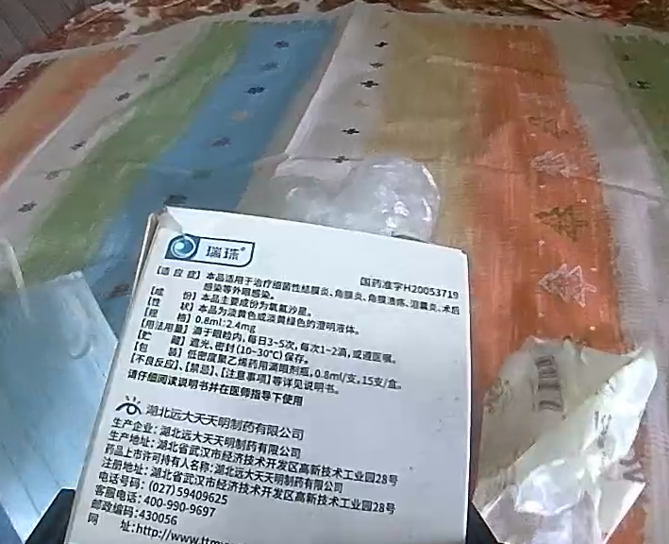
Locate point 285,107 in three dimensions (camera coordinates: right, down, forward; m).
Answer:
(-0.051, -0.185, 0.632)

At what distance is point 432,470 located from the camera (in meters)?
0.10

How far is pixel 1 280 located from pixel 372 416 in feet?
0.45

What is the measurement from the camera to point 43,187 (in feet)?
1.94

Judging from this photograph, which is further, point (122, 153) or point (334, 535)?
point (122, 153)

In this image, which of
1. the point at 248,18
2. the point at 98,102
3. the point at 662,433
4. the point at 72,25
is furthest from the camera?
the point at 72,25

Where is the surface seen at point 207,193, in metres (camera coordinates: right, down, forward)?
(-0.116, -0.074, 0.525)

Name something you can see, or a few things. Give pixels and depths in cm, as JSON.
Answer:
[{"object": "white medicine box", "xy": [275, 471], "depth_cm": 9.5}, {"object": "face mask", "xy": [40, 405], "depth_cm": 15.1}]

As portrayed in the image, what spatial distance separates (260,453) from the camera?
3.80 inches

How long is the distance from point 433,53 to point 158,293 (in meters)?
0.67

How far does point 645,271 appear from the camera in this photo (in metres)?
0.40

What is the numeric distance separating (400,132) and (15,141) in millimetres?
532

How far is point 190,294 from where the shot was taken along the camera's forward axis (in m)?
0.11

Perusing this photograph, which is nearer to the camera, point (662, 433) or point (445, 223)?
point (662, 433)

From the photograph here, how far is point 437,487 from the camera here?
0.10 meters

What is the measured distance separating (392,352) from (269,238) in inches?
1.38

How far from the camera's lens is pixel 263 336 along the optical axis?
109 millimetres

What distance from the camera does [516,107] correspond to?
0.57m
